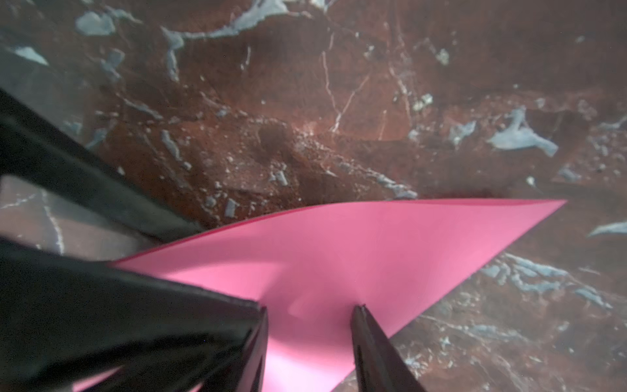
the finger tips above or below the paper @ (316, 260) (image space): below
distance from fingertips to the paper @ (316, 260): 1.0 inches
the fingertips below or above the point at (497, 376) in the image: above
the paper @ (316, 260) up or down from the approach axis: up
